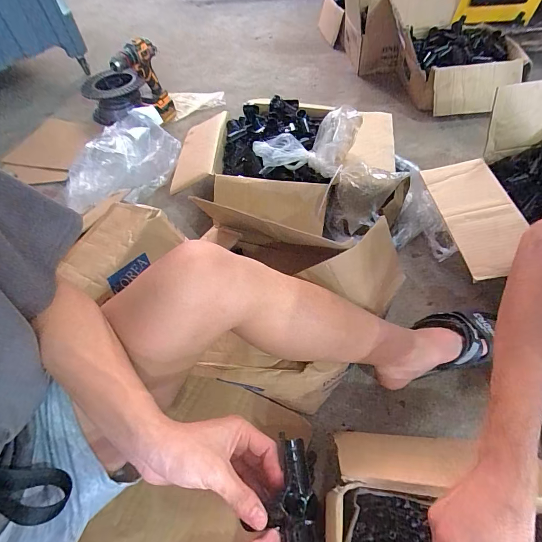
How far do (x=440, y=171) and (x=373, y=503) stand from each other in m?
0.659

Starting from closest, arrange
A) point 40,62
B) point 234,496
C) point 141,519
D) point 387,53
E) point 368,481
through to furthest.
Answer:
point 234,496
point 368,481
point 141,519
point 387,53
point 40,62

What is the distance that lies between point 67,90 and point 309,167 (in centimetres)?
116.8

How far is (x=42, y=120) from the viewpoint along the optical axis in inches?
54.61

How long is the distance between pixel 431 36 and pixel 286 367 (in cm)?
120.6

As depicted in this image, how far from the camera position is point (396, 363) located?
0.536 meters

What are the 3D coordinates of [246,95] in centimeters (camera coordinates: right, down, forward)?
(-9.9, -70.1, 133.1)

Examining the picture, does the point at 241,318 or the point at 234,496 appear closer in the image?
the point at 234,496

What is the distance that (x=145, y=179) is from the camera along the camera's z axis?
3.284 feet

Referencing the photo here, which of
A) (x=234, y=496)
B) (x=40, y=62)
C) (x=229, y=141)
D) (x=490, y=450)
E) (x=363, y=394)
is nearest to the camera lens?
(x=234, y=496)

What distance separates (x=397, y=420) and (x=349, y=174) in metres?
0.481

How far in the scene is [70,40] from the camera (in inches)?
58.82

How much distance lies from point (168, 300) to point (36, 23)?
5.528ft

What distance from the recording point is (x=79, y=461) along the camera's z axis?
420 millimetres

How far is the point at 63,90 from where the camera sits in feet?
4.428

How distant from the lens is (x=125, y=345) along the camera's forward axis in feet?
1.263

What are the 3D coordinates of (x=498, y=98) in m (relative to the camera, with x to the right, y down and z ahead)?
(0.458, -0.349, 0.674)

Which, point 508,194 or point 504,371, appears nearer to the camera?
point 504,371

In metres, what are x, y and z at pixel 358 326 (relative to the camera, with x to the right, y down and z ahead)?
(0.128, 0.081, 0.489)

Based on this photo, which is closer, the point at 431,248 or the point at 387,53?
the point at 431,248

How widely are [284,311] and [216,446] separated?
7.03 inches

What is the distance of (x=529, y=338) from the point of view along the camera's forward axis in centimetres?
35.4

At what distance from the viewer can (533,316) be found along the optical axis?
0.361 m
